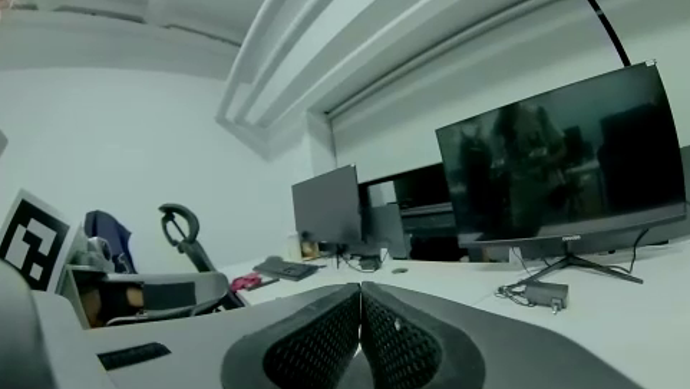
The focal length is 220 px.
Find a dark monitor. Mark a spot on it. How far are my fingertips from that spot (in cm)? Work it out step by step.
Where the fingertips would meet: pixel (346, 282), depth ≈ 10.7 cm
Dark monitor: pixel (326, 203), depth ≈ 108.0 cm
Forward = object depth − fingertip depth = 108.0 − 10.7 = 97.3 cm
Right of the fingertips ≈ -16.0 cm
Down from the fingertips ≈ 6.0 cm
Distance = √(forward² + right² + down²) = √(97.3² + (-16.0)² + 6.0²) = 98.8 cm
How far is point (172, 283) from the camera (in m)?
0.11
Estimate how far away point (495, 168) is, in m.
0.50
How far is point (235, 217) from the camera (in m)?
1.74
